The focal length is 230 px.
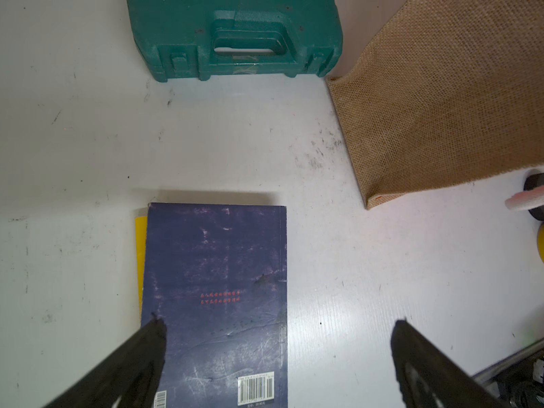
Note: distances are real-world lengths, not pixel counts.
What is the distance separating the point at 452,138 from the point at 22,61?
443 mm

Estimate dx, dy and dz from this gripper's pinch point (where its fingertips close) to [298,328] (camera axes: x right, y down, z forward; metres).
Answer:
(0.030, 0.096, 0.189)

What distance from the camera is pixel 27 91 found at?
0.241 meters

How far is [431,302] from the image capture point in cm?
34.1

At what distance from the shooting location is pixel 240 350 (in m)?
0.234

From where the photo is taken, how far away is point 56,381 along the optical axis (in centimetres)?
22.1

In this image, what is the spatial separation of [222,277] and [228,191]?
9.5cm

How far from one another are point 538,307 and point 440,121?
0.442 meters

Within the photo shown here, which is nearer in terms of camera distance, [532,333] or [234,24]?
[234,24]

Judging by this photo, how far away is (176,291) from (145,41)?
0.232 meters

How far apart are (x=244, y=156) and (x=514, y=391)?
54.4cm

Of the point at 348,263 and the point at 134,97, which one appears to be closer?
the point at 134,97

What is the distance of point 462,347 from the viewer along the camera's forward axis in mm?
347

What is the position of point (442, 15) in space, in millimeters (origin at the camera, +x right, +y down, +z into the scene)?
(151, -157, 196)

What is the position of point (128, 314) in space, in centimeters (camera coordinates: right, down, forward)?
(-14.9, 10.8, 24.1)

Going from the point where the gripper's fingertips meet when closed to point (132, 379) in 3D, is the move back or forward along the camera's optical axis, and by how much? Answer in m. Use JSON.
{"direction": "back", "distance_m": 0.019}

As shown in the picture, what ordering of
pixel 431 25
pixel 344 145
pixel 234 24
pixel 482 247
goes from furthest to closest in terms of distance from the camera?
pixel 482 247
pixel 344 145
pixel 234 24
pixel 431 25

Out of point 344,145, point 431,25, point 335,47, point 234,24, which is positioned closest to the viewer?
point 431,25

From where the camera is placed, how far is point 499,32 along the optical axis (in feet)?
0.570

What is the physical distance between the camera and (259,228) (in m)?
0.254

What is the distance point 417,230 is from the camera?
34.9cm

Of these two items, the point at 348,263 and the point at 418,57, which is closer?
the point at 418,57

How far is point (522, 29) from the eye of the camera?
16.4 cm

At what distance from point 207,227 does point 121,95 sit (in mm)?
174

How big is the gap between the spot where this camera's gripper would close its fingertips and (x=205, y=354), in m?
0.172

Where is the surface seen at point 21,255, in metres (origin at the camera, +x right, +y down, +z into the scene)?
(-0.240, 0.046, 0.225)

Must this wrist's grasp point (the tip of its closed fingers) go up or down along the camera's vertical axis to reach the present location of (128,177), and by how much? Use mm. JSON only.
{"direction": "up", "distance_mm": 77}
